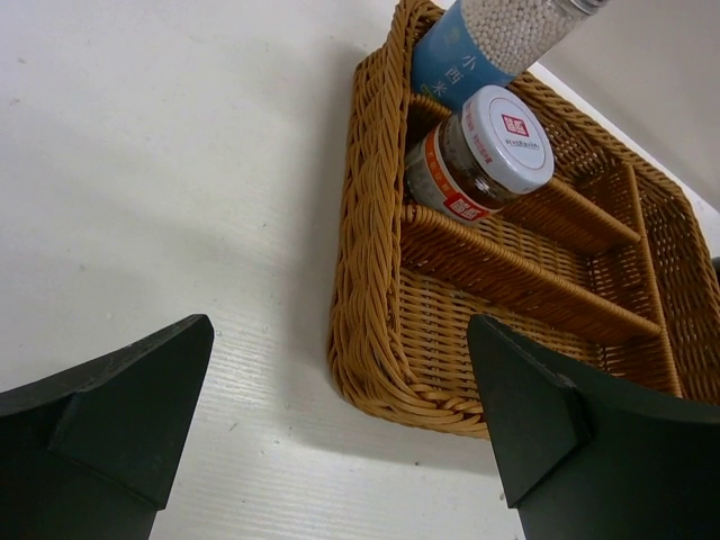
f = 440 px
Does the silver-lidded blue-labelled jar at (484, 42) lie on the left-hand or right-hand side of the gripper? Reply in plain English.
Answer:
Going by the photo, right.
Is the wicker tray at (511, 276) positioned less than 0.3 metres from the arm's fingertips?
Answer:
yep
L/R offset to the white-lidded jar at (486, 156) from the tips? A rough figure will do. Reply in plain English.
Answer:
Something like 0.07 metres to the right.
How far must I push the gripper forward so the fingertips line up with the white-lidded jar at (486, 156)? A rough figure will do. Reply in plain English.
Answer:
Approx. 0.10 metres.
How far does the hand need to go straight ahead to be even with the silver-lidded blue-labelled jar at (484, 42)? A rough figure will do. Reply in plain English.
Answer:
Still 0.18 metres.
